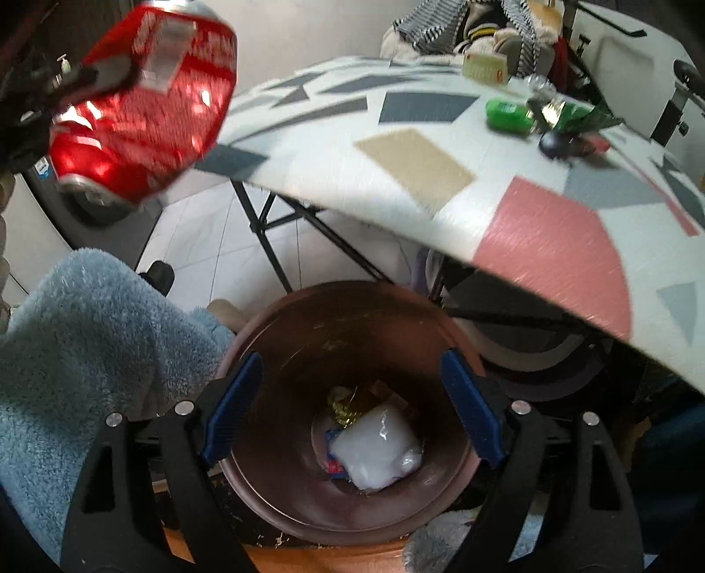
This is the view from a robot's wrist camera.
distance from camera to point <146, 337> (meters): 0.230
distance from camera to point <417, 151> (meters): 0.152
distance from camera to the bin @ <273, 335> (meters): 0.295
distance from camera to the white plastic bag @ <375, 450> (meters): 0.308
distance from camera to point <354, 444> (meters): 0.321
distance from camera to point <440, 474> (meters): 0.199
